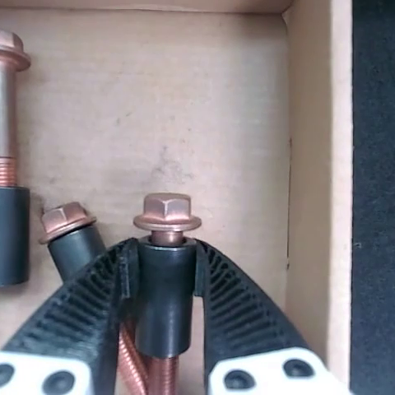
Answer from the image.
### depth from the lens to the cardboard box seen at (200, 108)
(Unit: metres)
Roughly 0.156 metres

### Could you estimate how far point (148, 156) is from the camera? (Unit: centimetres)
Roughly 15.5 centimetres

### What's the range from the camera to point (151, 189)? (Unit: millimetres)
Roughly 154 millimetres

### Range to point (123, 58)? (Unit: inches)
Roughly 6.2 inches

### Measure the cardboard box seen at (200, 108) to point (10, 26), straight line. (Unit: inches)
Roughly 3.6 inches

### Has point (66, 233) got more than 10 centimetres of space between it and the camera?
Yes

